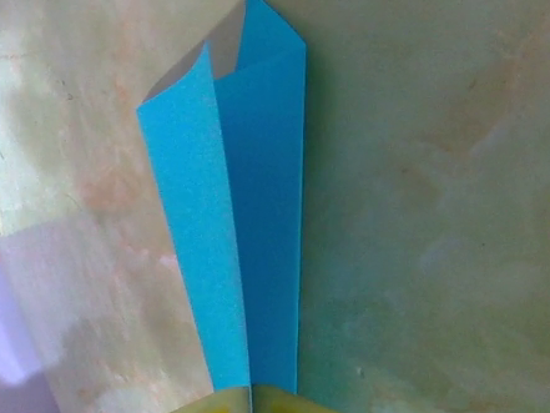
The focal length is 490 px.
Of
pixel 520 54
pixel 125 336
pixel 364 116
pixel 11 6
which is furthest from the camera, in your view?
pixel 125 336

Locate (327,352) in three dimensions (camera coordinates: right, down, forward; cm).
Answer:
(1.2, 3.4, 11.4)

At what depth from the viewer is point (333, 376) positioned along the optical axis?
11.6cm

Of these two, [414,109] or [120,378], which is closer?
[414,109]

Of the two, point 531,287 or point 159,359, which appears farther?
point 159,359

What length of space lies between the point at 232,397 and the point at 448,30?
6.7cm

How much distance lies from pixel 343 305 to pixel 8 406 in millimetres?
720

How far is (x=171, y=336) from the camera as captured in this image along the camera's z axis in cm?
19.2

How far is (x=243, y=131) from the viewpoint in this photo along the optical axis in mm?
82

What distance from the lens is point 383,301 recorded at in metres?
0.10

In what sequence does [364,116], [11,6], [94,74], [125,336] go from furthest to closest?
[125,336] > [11,6] > [94,74] > [364,116]

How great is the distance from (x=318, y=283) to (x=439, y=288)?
31 millimetres

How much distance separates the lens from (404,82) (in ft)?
0.25

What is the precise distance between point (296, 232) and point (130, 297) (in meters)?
0.14

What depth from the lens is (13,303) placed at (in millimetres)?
671

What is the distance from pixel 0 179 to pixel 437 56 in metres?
0.40

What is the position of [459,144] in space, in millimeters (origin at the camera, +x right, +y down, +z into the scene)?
(27, -9, 73)

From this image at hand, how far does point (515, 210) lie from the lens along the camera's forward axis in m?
0.07

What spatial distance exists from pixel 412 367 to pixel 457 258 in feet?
0.09

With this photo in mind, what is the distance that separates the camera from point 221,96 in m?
0.08

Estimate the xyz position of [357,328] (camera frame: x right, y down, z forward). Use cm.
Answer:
(1.7, 2.6, 10.4)

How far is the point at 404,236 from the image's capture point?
86mm

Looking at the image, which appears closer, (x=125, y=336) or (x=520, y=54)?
(x=520, y=54)
